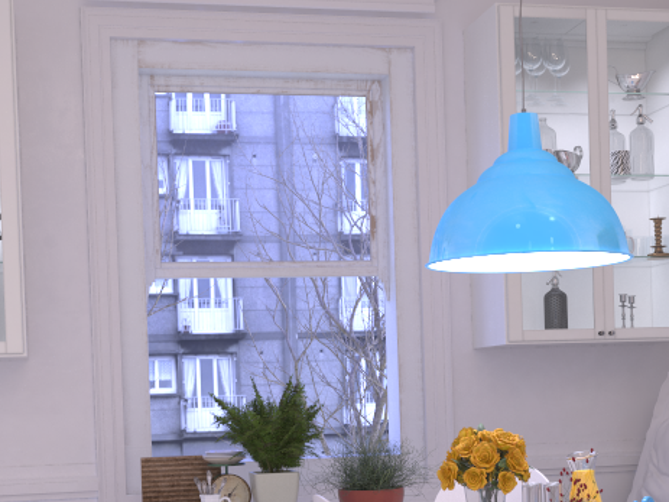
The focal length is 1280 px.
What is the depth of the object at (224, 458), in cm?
469.6
